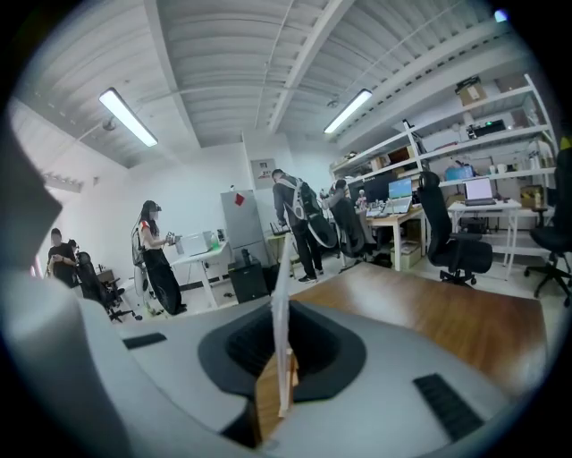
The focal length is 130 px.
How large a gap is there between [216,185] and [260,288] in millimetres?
2039

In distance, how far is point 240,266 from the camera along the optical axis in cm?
164.2

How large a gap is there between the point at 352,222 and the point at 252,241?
1469mm

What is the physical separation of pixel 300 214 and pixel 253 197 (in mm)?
880

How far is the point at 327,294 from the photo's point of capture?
0.391m

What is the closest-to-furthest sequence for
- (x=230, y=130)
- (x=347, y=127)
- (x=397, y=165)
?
(x=397, y=165)
(x=230, y=130)
(x=347, y=127)

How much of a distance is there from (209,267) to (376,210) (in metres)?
2.941

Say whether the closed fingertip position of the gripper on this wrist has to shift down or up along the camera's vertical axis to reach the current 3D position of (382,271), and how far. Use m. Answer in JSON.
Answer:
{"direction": "down", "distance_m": 0.112}

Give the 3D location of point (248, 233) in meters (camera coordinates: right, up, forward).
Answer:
(-0.579, -0.105, 2.051)

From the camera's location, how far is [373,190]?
1968 millimetres

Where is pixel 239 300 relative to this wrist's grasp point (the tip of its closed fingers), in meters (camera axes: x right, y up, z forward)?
(-0.575, -0.886, 1.457)

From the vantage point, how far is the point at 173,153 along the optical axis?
6.890ft

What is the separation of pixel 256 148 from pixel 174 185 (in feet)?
5.813

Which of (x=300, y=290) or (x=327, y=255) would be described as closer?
(x=300, y=290)

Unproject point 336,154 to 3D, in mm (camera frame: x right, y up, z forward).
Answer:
(1450, 2062, 3412)

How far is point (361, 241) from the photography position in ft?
4.399

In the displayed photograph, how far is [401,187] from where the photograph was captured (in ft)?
4.452

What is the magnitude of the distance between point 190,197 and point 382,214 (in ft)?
10.313

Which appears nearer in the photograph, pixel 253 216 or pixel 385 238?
pixel 385 238

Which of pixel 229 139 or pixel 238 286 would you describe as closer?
pixel 238 286

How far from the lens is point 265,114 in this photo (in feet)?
6.931

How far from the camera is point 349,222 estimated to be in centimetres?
141.9

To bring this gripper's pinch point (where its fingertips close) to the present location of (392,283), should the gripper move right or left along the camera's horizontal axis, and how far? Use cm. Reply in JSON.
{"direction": "right", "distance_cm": 35.0}

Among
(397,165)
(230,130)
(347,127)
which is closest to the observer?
(397,165)

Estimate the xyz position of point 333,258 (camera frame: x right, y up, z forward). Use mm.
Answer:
(922, -605, 2440)

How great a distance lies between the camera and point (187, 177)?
221.4 centimetres

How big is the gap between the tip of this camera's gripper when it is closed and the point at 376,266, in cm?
53.6
